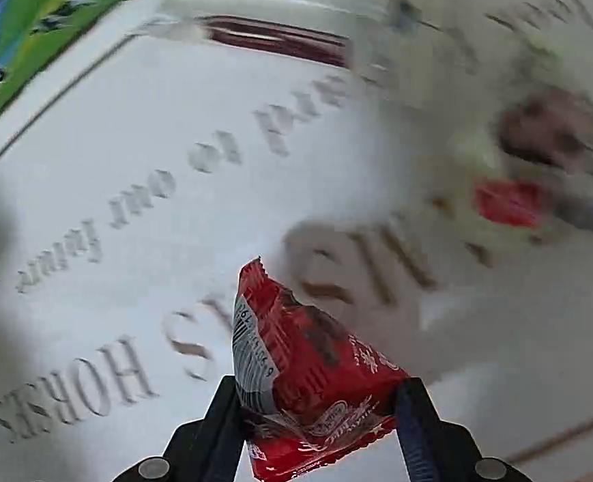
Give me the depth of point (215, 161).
13.4 cm
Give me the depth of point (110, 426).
14.7 cm
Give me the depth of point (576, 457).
10.3 cm
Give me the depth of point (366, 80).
12.1 cm
